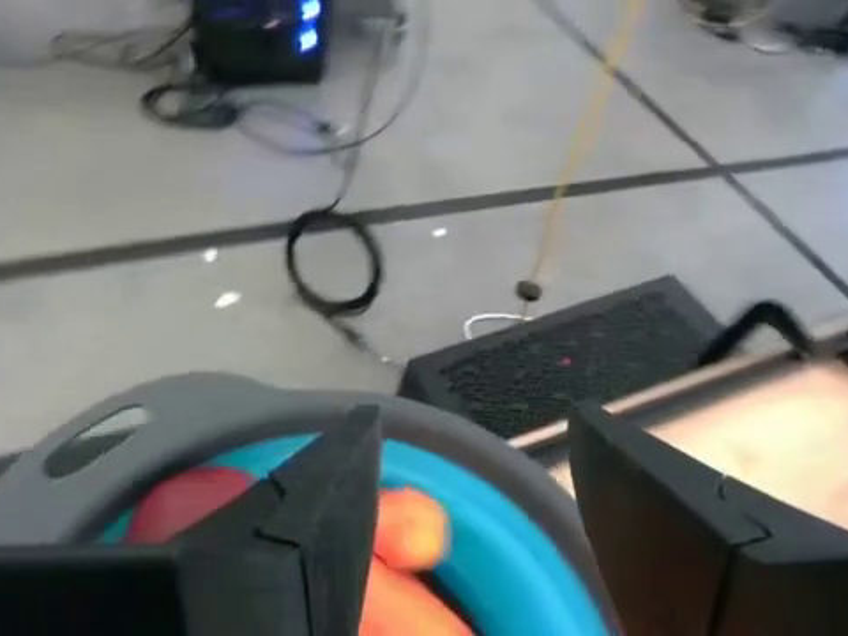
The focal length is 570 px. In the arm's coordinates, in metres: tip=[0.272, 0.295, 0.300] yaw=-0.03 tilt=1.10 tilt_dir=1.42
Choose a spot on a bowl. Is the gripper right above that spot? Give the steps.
Bowl: pixel (456, 511)
Going straight down, the gripper lands at: (375, 590)
Offset right in the image ≈ 0.031 m
Offset up in the image ≈ 0.035 m
Image right, in the arm's axes = (cos(yaw), sin(yaw)) = (cos(-0.03), sin(-0.03)) = (1.000, -0.030)
Image up, in the arm's axes = (-sin(yaw), cos(yaw)) = (0.030, 1.000)
Move = offset right · image right + offset up · image up = 0.031 · (1.000, -0.030) + 0.035 · (0.030, 1.000) = (0.032, 0.034) m
Goal = tip + move = (0.272, 0.295) + (0.032, 0.034) = (0.304, 0.329) m
Distance to move = √(0.032² + 0.034²) = 0.047 m
Lined up (within 0.02 m)? 0.047 ≥ 0.02, so no
